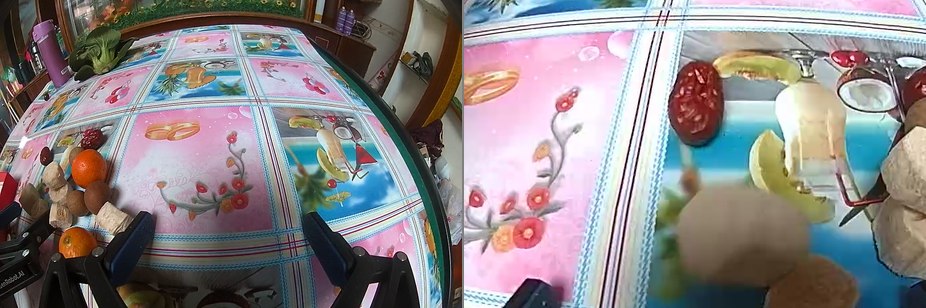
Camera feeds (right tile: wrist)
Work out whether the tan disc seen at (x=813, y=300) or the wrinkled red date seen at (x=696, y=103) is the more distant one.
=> wrinkled red date
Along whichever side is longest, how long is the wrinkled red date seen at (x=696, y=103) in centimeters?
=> 3.1
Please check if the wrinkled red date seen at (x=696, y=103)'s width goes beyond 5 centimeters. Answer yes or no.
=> No
